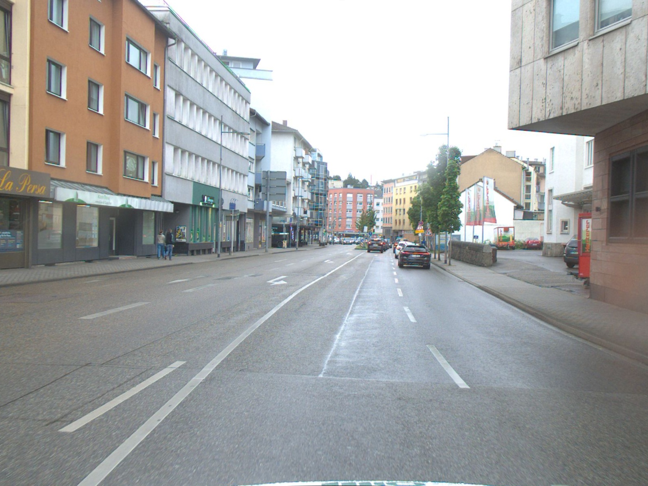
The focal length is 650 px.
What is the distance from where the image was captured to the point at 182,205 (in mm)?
46402

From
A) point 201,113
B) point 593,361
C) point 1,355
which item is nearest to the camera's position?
point 1,355

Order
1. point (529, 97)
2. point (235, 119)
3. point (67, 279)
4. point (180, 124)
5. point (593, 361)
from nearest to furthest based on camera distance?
point (593, 361), point (529, 97), point (67, 279), point (180, 124), point (235, 119)

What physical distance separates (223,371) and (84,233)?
1164 inches

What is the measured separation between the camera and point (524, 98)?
17652mm

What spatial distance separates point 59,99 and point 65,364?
73.1ft

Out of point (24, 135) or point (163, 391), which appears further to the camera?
point (24, 135)

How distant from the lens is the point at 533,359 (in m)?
9.38

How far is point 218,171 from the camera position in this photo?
177ft

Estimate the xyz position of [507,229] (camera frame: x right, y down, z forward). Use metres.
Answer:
(22.28, -1.54, 78.92)

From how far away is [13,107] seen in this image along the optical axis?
24677 millimetres

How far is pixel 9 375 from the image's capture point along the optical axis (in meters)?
7.30

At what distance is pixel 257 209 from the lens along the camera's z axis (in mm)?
68839

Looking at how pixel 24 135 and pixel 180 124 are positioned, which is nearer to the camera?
pixel 24 135

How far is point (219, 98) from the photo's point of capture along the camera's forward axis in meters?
52.6

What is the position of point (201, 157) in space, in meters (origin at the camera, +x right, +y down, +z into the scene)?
(-8.95, -5.98, 48.05)

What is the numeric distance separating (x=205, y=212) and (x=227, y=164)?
21.0 feet

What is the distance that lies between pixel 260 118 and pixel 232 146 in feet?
31.5

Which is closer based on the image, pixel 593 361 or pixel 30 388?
pixel 30 388

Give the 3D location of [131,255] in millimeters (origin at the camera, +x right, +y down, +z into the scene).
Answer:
(-10732, 648, 36776)

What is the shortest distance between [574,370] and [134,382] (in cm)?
557

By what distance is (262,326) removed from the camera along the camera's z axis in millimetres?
11505

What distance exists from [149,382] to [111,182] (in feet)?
90.0
